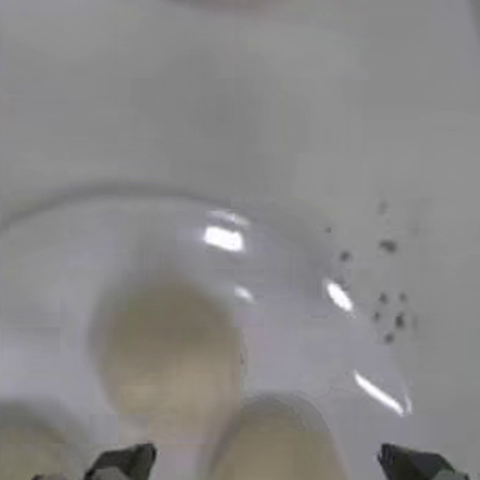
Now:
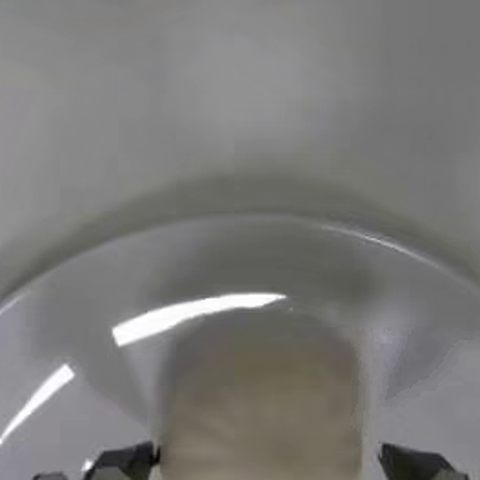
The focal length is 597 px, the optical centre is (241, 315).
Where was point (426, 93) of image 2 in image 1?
[258, 148]
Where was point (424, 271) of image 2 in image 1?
[270, 246]
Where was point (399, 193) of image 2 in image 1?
[247, 207]
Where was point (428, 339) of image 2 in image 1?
[276, 293]
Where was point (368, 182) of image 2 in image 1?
[227, 198]
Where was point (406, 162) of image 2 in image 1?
[250, 188]
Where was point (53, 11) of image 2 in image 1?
[7, 71]
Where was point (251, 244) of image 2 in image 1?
[158, 223]
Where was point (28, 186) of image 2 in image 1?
out of view
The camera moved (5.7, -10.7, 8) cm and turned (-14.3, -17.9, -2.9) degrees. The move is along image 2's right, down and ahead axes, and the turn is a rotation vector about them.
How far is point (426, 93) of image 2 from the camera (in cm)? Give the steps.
Same point in image 1: (258, 148)
Lens distortion: small
Without the rotation = (258, 148) rotated by (14.3, 17.9, 2.9) degrees = (482, -42)
Disparity in y = -42 - 93 = -135 px
Pixels from centre = -42 - 315 = -357 px
Depth = (focal length * move down - pixels from centre * move ahead) / disparity = (597 * (-10.7) - (-357) * 8) / (-135) = (-6387.9 - (-2856)) / (-135) = -3531.9 / (-135) = 26.2 cm
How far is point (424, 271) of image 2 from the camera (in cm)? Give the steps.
Same point in image 1: (270, 246)
Lens distortion: small
Without the rotation = (270, 246) rotated by (14.3, 17.9, 2.9) degrees = (484, 82)
Disparity in y = 82 - 271 = -189 px
Pixels from centre = 82 - 315 = -233 px
Depth = (focal length * move down - pixels from centre * move ahead) / disparity = (597 * (-10.7) - (-233) * 8) / (-189) = (-6387.9 - (-1864)) / (-189) = -4523.9 / (-189) = 23.9 cm
